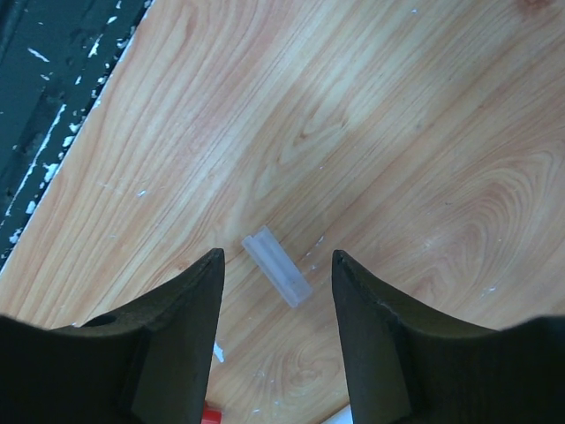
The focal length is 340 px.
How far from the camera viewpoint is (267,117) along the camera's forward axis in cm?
14.7

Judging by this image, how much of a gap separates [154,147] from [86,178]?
0.038m

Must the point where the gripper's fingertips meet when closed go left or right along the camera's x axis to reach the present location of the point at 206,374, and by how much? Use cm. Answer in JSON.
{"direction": "left", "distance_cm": 1.8}

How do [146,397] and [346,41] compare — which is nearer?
[146,397]

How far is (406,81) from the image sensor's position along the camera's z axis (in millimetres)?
138

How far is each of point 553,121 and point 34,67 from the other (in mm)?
219

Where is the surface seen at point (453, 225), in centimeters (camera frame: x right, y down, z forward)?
(8.0, 0.7, 15.7)

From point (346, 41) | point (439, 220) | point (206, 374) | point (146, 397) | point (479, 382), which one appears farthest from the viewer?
point (439, 220)

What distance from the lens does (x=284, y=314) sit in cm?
17.8

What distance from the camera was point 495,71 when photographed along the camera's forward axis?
0.443ft

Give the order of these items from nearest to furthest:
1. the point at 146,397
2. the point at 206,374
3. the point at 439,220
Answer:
the point at 146,397
the point at 206,374
the point at 439,220

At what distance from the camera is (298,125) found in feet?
0.482

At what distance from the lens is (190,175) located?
15.7cm

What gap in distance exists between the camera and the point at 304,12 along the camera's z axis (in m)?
0.133

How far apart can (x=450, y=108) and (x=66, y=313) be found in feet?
0.712

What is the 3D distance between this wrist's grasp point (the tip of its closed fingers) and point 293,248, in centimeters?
2.1

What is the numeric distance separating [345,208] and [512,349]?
120 millimetres

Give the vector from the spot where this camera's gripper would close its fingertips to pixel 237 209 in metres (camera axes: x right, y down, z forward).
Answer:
(-0.014, -0.020, 0.012)

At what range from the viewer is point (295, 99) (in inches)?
5.65

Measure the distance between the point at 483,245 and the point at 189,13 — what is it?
0.535 feet

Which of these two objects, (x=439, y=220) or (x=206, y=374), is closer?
(x=206, y=374)

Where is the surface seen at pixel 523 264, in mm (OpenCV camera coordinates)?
(115, 26, 161)

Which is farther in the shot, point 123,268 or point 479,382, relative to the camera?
point 123,268

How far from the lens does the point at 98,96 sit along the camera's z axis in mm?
149

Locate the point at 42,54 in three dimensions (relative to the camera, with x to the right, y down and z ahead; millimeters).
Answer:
(-101, -66, 144)

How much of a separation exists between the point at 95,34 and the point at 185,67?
0.129 feet

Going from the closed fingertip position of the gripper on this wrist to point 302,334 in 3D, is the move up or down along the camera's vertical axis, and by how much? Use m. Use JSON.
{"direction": "down", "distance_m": 0.046}
